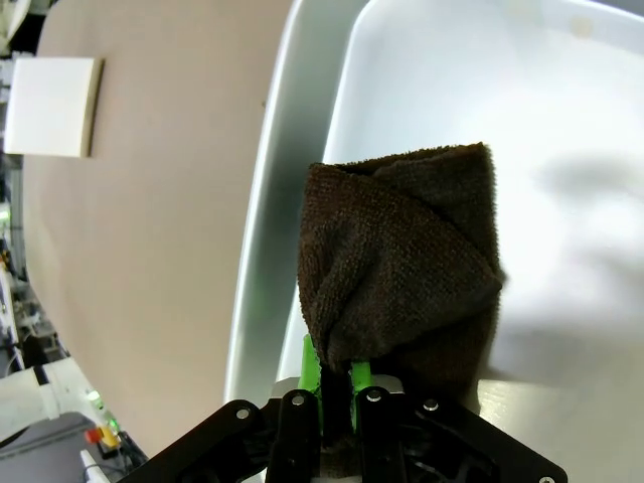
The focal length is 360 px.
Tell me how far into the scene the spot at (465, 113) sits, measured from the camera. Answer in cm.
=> It's about 12.4 centimeters away.
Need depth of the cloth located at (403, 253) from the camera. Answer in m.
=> 0.116 meters.
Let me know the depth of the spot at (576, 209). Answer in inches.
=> Somewhere near 4.2 inches.
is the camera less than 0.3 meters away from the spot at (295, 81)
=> yes
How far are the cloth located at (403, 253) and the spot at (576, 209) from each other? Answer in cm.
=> Estimated: 6.4 centimeters.
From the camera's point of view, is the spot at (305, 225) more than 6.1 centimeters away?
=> yes
